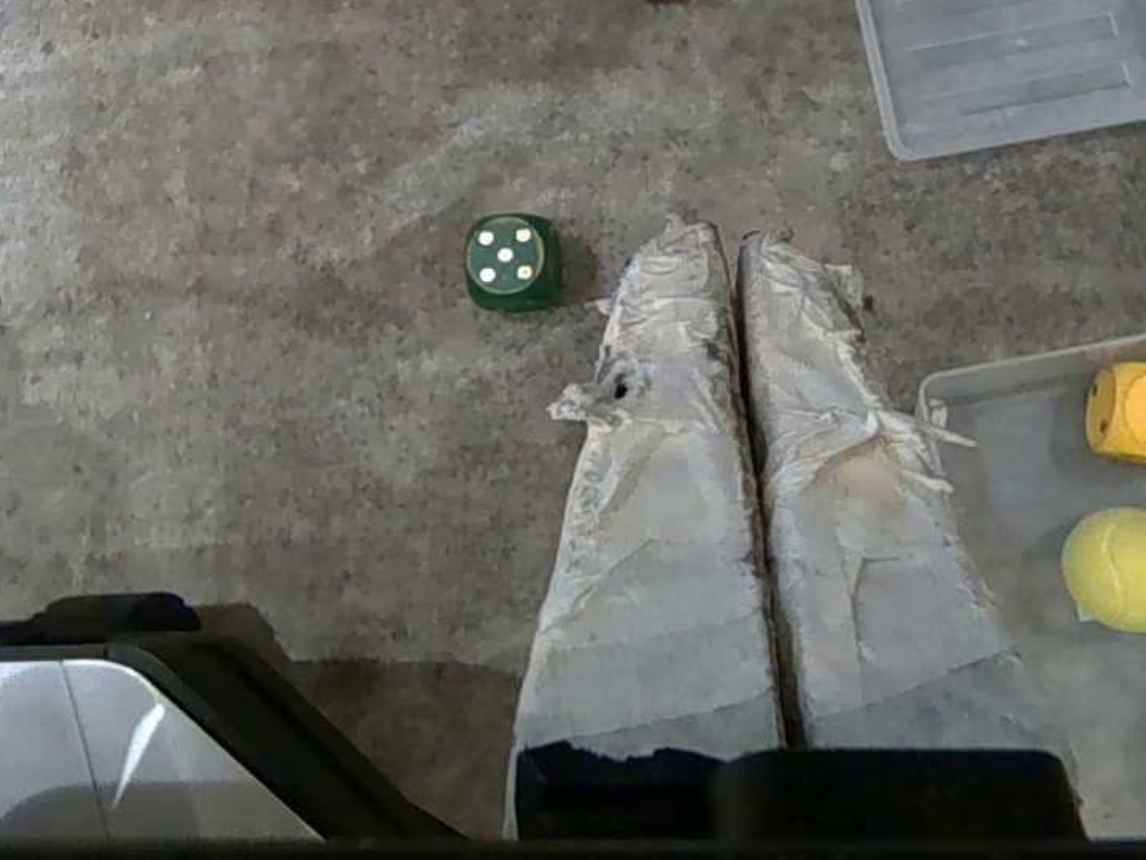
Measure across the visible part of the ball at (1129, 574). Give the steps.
Physical span ≈ 6.5 cm
Opposite edges: (1129, 507), (1129, 631)
Apparent span = 631 − 507 = 124 px
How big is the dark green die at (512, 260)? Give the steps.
Physical span ≈ 5.8 cm
Opposite edges: (512, 213), (512, 312)
Apparent span = 312 − 213 = 99 px
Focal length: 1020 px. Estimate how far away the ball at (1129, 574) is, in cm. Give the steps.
Distance = focal length × physical span / apparent span = 1020 × 6.5 / 124 = 53.5 cm
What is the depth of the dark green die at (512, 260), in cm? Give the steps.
Distance = focal length × physical span / apparent span = 1020 × 5.8 / 99 = 59.8 cm
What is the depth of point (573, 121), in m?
0.658
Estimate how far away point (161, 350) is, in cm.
65.6
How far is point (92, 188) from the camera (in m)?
0.678
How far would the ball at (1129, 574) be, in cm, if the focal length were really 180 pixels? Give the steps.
Distance = focal length × physical span / apparent span = 180 × 6.5 / 124 = 9.4 cm
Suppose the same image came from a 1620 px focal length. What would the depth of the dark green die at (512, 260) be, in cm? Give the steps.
Distance = focal length × physical span / apparent span = 1620 × 5.8 / 99 = 94.9 cm
